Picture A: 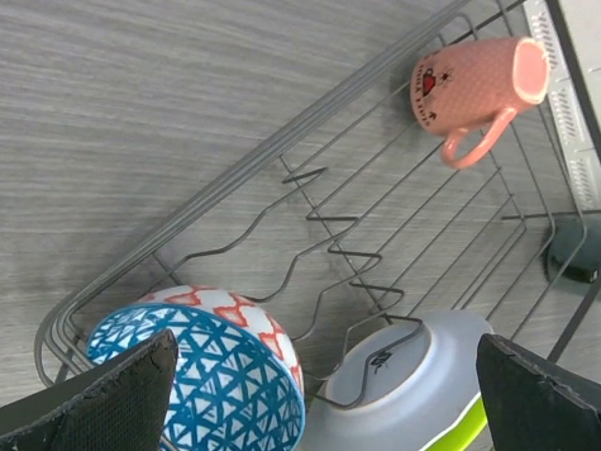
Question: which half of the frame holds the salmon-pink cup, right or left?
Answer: right

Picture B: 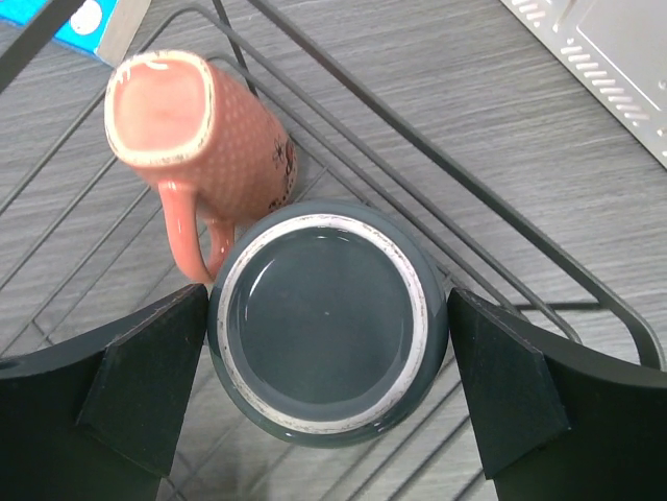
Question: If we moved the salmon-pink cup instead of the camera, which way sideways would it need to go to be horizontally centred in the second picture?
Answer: right

